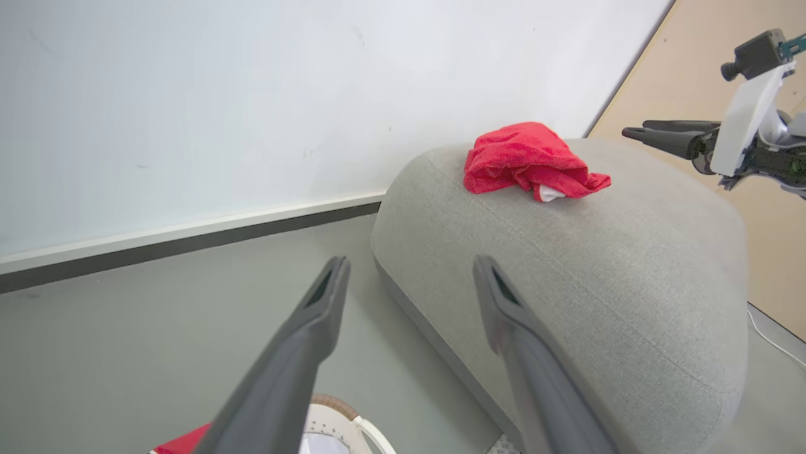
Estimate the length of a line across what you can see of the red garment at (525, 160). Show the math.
Actual size ≈ 16.1 cm
Endpoints: (468, 153), (588, 168)
Apparent size = √((588 − 468)² + (168 − 153)²) = 121 px
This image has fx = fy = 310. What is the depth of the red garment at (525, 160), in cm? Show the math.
Depth = focal length × actual size / apparent size = 310 × 16.1 / 121 = 41.2 cm
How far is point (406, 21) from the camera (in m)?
0.581
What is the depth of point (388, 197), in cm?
55.8
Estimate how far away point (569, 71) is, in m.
1.045
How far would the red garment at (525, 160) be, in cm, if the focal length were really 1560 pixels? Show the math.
Depth = focal length × actual size / apparent size = 1560 × 16.1 / 121 = 207.6 cm
